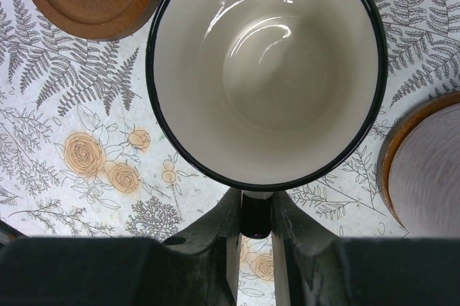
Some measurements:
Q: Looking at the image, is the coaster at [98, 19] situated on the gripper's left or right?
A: Left
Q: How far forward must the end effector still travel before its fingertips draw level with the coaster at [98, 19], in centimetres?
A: 12.3 centimetres
